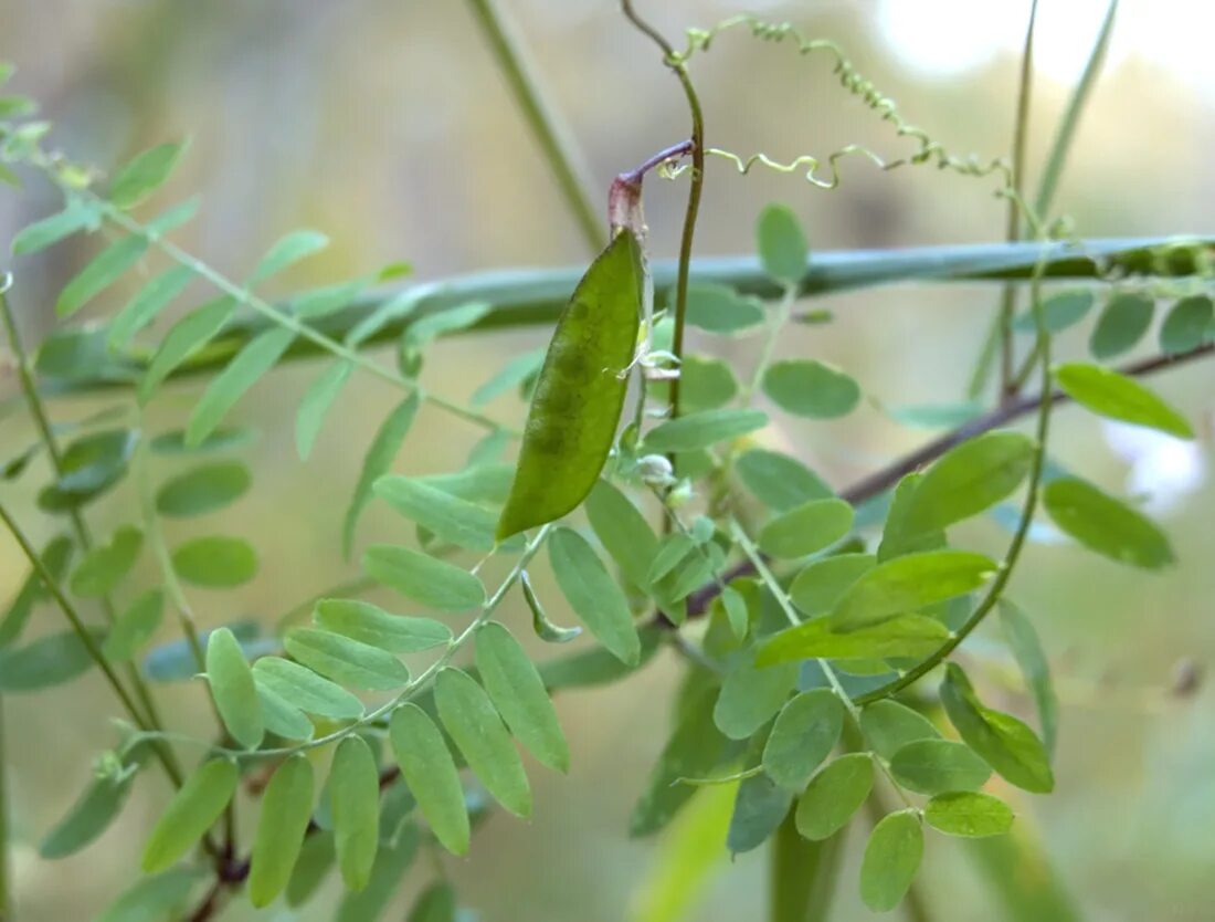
Input: Estimate the distance between the camera and the spot at (x=16, y=657). (Unit: cm) Answer in JSON.
Output: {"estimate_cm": 14.4}
Input: I want to know how far the pale green leaf at pixel (x=378, y=462) is from the camera. (Unit: cm) Answer in JSON.
Output: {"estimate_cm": 13.5}
Input: How far does the camera sit from the spot at (x=735, y=702)? (Unit: cm) Answer in JSON.
Output: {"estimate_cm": 10.7}
